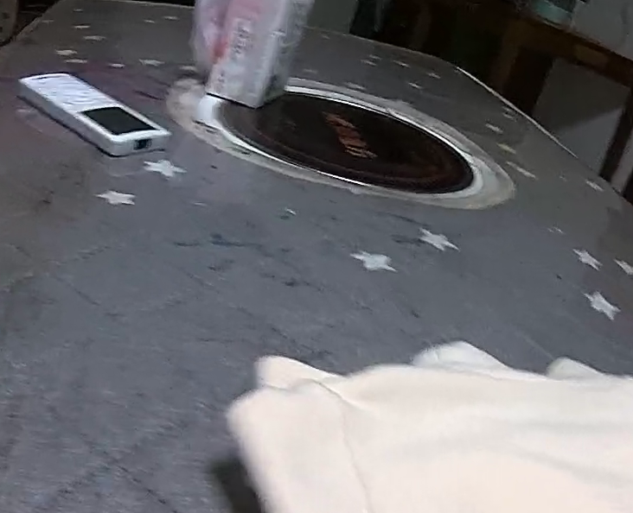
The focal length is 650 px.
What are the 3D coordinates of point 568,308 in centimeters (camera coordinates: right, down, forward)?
(16.0, 2.9, 38.6)

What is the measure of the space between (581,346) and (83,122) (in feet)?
1.166

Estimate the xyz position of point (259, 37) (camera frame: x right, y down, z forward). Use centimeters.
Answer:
(-5.0, -20.1, 56.0)

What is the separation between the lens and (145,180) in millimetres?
390

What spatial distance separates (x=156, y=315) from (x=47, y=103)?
0.269 metres

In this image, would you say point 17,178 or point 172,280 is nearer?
point 172,280

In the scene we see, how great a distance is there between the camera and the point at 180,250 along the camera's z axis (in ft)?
1.064

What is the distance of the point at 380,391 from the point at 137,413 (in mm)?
88

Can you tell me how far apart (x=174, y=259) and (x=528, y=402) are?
181 mm

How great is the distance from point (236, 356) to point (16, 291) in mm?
104

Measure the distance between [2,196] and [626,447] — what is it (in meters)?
0.341

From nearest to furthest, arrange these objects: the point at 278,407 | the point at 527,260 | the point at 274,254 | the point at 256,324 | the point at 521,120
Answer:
the point at 278,407 → the point at 256,324 → the point at 274,254 → the point at 527,260 → the point at 521,120

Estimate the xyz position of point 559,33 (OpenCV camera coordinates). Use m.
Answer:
(0.900, -0.876, 2.211)

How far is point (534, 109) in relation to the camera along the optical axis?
321.2 cm

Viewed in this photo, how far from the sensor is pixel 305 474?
0.178 meters

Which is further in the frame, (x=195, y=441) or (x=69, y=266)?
(x=69, y=266)

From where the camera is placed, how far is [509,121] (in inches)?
33.01

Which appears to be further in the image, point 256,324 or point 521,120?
point 521,120

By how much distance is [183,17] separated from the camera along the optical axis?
936 millimetres

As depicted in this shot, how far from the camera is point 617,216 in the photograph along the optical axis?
2.004 feet

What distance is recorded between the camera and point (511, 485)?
7.85 inches

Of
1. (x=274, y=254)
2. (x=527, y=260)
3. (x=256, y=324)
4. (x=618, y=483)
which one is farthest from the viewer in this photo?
(x=527, y=260)

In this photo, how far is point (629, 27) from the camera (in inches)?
99.25
